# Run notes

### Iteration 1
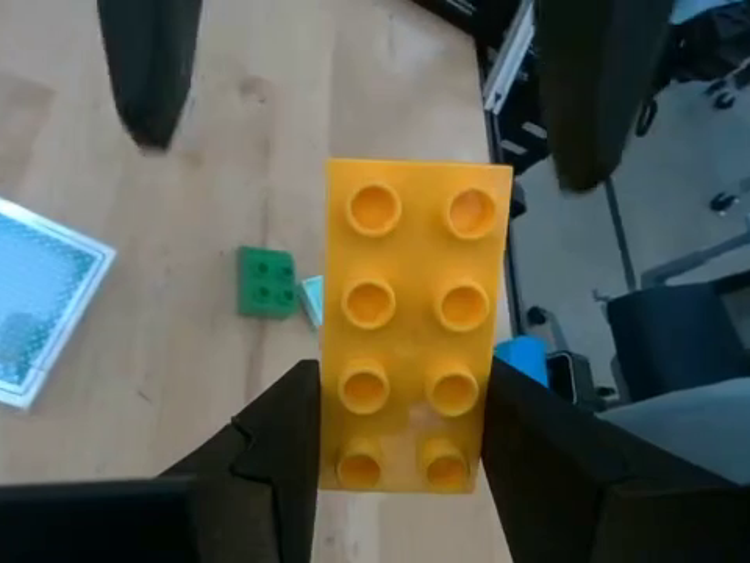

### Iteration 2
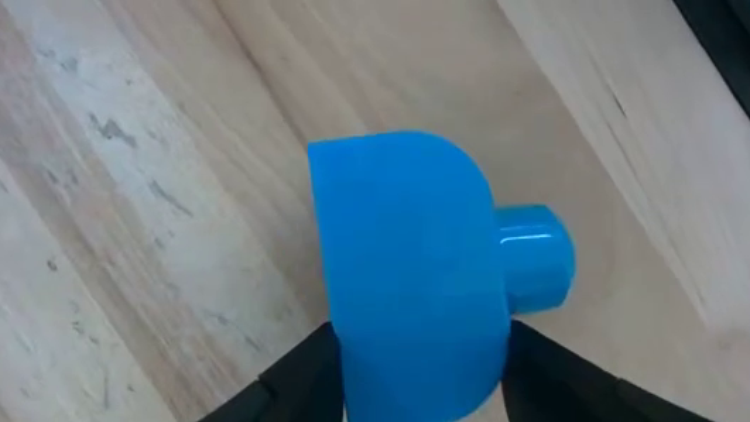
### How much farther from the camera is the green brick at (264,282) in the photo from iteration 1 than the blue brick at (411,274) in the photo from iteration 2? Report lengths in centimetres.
21.8

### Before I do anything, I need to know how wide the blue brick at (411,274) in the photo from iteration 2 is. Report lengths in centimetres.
5.6

